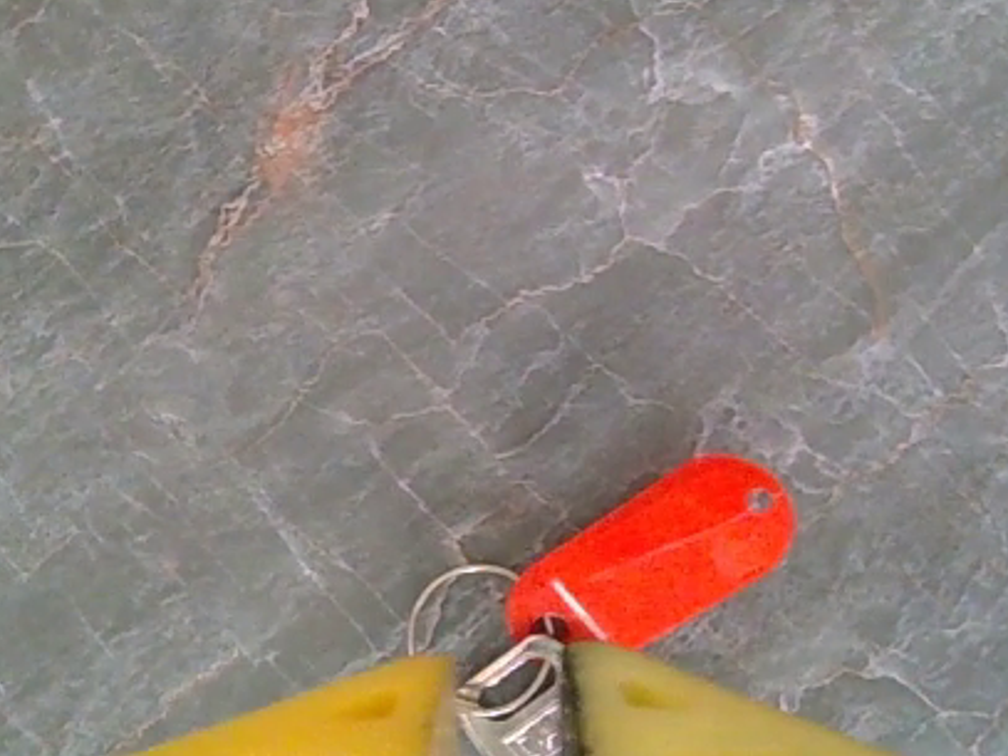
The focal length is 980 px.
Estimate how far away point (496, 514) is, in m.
0.16
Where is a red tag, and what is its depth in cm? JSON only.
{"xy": [699, 534], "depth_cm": 14.8}
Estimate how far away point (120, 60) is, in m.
0.17
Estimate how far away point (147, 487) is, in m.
0.17
